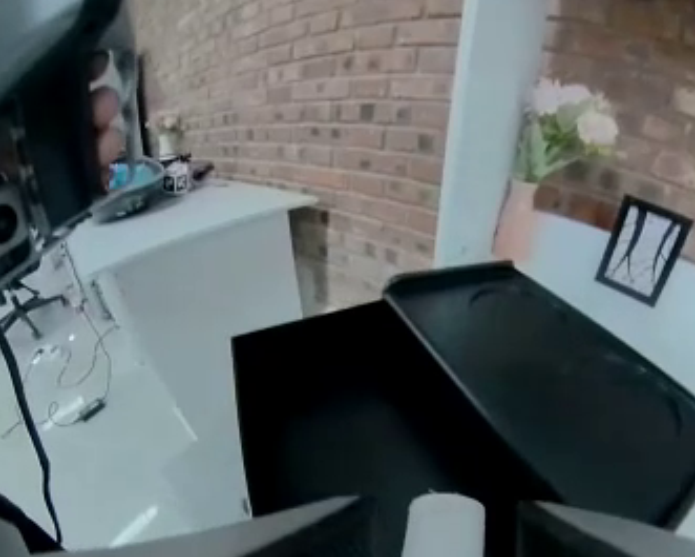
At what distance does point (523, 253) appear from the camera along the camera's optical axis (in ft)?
1.68

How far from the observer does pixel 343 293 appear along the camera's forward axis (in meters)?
1.09

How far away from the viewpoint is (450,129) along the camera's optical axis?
35.0cm

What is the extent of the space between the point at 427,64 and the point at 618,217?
516 millimetres

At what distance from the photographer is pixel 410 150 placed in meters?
0.74

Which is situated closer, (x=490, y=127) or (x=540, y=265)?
(x=490, y=127)

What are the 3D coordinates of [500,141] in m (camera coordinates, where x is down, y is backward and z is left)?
(-0.206, -0.416, -0.207)

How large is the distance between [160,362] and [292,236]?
0.61 meters

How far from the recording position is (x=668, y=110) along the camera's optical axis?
336 mm

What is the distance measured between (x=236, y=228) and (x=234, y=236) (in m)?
0.02

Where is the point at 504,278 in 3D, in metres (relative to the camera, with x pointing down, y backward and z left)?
(-0.004, -0.262, -0.139)

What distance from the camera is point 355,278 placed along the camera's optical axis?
1.02 m

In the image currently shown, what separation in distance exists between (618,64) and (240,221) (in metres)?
0.85

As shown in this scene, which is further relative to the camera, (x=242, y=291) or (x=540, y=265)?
(x=242, y=291)

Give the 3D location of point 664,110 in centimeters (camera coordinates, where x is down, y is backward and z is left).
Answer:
(-31.9, -34.2, -48.6)

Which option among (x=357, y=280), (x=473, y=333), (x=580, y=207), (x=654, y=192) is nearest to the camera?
(x=473, y=333)

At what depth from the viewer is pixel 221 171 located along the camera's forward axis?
55.21 inches

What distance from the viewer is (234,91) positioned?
116.5cm

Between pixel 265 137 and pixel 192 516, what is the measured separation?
1.14 meters

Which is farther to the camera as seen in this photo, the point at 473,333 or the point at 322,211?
the point at 322,211

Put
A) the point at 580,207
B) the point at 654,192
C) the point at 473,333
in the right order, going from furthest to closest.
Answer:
the point at 580,207
the point at 654,192
the point at 473,333

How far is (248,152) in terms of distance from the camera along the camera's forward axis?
1.21 metres

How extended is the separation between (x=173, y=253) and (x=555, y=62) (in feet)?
2.75
